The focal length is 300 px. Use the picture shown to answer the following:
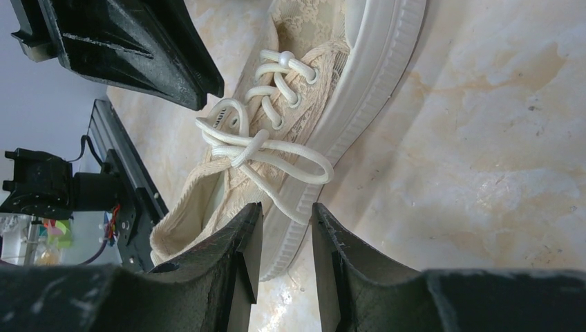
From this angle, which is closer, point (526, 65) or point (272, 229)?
point (526, 65)

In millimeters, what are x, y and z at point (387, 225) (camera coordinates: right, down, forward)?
(56, 34, 177)

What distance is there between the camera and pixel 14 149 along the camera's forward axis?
65.1 centimetres

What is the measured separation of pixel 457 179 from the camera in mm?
151

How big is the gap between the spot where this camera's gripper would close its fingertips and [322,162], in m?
0.030

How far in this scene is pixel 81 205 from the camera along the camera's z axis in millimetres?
454

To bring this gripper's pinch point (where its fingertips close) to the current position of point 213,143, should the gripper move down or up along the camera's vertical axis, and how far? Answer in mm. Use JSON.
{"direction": "up", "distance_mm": 35}

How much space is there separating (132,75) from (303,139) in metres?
0.108

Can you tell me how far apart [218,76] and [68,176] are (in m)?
0.399

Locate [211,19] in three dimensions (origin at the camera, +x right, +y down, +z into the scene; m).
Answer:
(-0.094, -0.170, 0.341)

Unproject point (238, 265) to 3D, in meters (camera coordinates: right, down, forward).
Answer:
(-0.016, 0.029, 0.087)

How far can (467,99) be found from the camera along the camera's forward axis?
151 mm

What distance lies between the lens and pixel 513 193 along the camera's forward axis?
0.442 ft

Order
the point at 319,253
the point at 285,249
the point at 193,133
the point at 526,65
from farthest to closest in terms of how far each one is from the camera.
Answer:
1. the point at 193,133
2. the point at 285,249
3. the point at 526,65
4. the point at 319,253

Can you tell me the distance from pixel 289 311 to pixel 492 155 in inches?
6.87

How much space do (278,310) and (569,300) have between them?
0.759ft

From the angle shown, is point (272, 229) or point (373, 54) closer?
point (373, 54)

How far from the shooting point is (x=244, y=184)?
0.182 meters

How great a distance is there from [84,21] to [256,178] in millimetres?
128

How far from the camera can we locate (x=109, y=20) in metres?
0.157

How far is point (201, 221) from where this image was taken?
224 millimetres

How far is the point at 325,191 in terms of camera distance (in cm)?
21.0

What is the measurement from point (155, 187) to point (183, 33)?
0.328 metres

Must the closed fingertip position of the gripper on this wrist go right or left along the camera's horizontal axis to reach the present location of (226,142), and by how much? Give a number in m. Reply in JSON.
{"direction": "left", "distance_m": 0.033}

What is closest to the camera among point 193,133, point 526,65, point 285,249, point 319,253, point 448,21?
point 319,253

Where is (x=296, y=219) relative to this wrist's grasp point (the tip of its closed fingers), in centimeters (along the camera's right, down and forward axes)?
(0.6, 1.2, 4.3)
